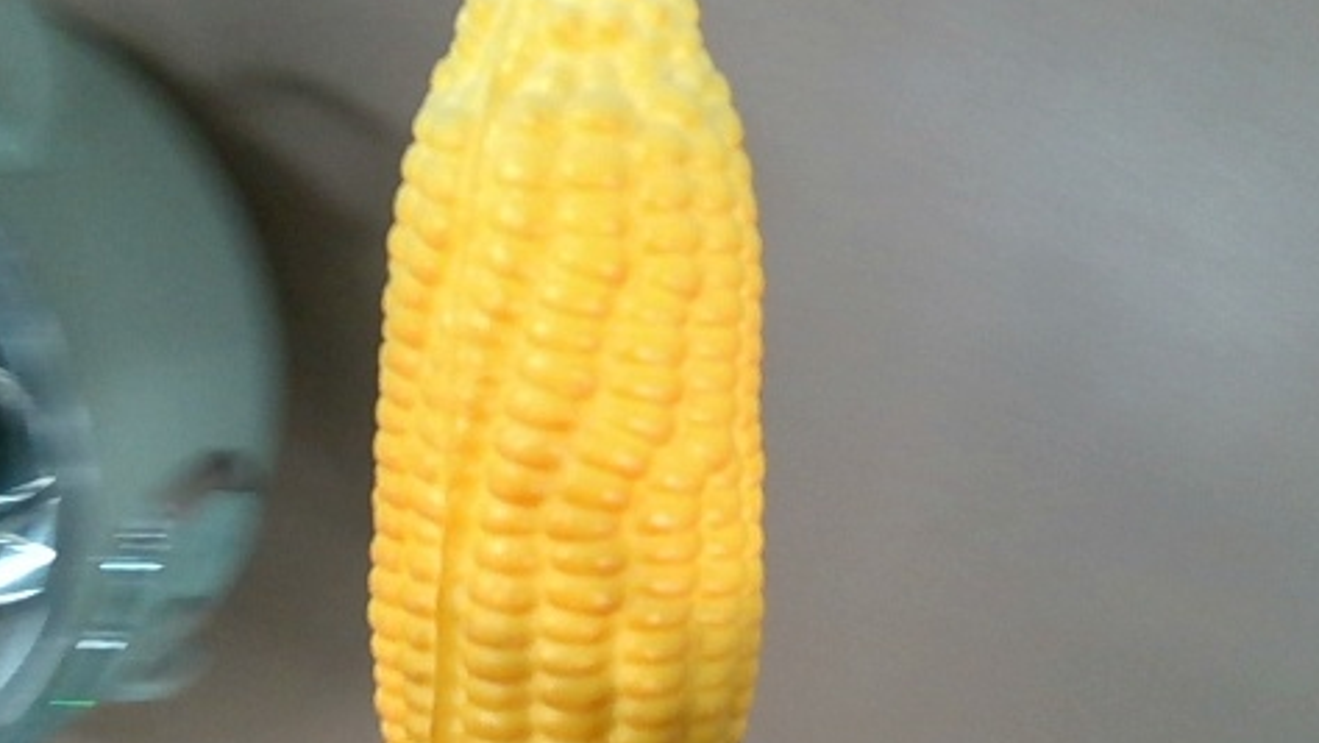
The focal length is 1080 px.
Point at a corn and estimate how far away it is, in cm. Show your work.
Position in the image: (569, 457)
Endpoints: (379, 403), (758, 403)
Span in pixels = 758 − 379 = 379 px
True span ≈ 4.1 cm
Depth = focal length × true span ÷ span in pixels = 1080 × 4.1 ÷ 379 = 11.7 cm
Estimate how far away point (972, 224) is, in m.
0.357
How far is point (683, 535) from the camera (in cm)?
11.3
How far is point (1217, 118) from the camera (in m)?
0.342
